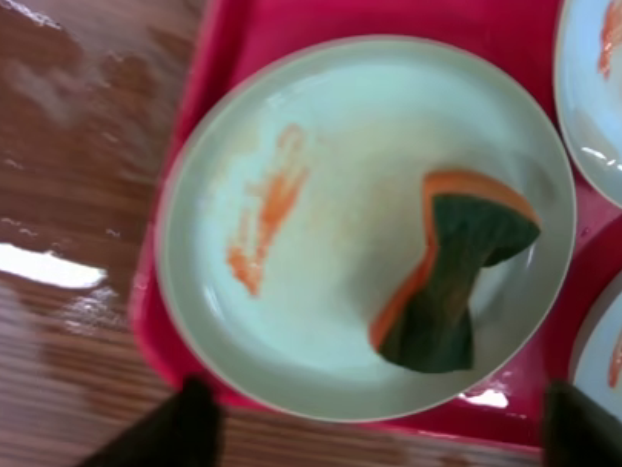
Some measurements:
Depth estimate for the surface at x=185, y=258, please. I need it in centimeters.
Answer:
22.6
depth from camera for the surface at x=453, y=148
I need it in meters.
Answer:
0.219
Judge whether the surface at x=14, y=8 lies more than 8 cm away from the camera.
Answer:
yep
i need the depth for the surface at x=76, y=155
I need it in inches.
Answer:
8.5
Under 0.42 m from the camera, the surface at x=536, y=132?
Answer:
yep
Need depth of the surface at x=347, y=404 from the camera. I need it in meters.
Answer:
0.258
